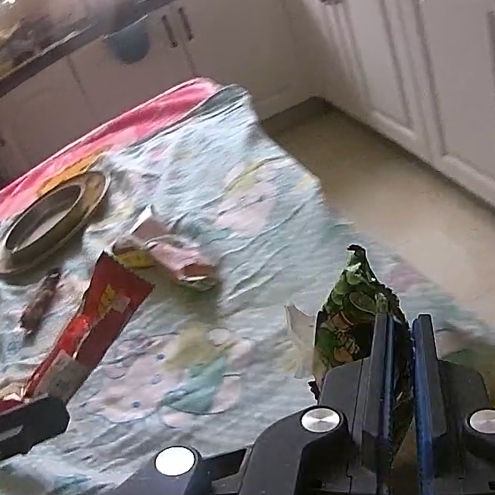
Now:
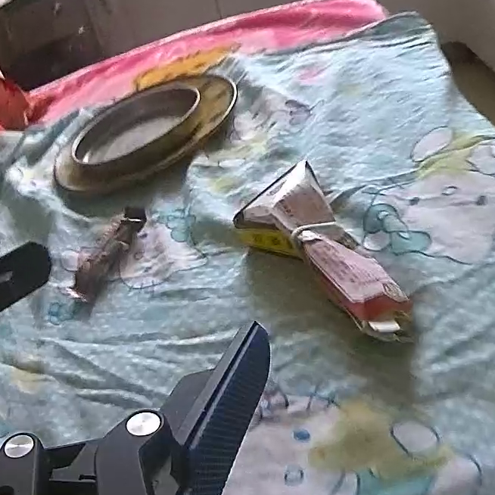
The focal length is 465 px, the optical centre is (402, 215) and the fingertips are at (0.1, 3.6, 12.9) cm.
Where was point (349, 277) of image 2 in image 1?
[174, 259]
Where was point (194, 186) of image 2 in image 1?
[88, 246]
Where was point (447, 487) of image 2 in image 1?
[237, 358]
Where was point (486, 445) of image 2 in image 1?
[259, 330]
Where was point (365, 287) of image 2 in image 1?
[184, 261]
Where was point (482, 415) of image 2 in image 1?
[258, 315]
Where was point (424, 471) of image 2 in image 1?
[224, 353]
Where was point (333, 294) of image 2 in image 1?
[168, 272]
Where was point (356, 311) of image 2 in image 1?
[179, 276]
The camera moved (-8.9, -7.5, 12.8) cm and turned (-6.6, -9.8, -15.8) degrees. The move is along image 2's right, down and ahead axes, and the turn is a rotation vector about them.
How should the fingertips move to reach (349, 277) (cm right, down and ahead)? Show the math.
Match in image 1: (174, 259)
Lens distortion: large, but it has little effect on this depth
Without the rotation = (174, 259) rotated by (6.6, 9.8, 15.8) degrees = (269, 155)
Disparity in y = 155 - 277 = -122 px
Pixels from centre = 155 - 215 = -60 px
Depth = (focal length * move down - pixels from centre * move ahead) / disparity = (465 * (-7.5) - (-60) * 12.8) / (-122) = (-3487.5 - (-768)) / (-122) = -2719.5 / (-122) = 22.3 cm
Right of the camera = (x - centre x) * depth / focal length = (349 - 402) * 22.3 / 465 = -2.5 cm
Down from the camera = (y - centre y) * depth / focal length = (277 - 215) * 22.3 / 465 = 3.0 cm
Offset = (right, down, depth) - fingertips = (-2.5, 3.0, 22.3) - (0.1, 3.6, 12.9) = (-2.6, -0.6, 9.4) cm
Would the fingertips close on that exact spot? no
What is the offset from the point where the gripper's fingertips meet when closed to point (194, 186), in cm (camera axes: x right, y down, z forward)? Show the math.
Match in image 1: (88, 246)
Lens distortion: too large to triangulate
Depth ≈ 31.2 cm
Right of the camera ≈ -15.0 cm
Down from the camera ≈ -2.1 cm
Offset = (right, down, depth) - fingertips = (-15.0, -2.1, 31.2) - (0.1, 3.6, 12.9) = (-15.1, -5.7, 18.3) cm
Would the fingertips close on that exact spot? no
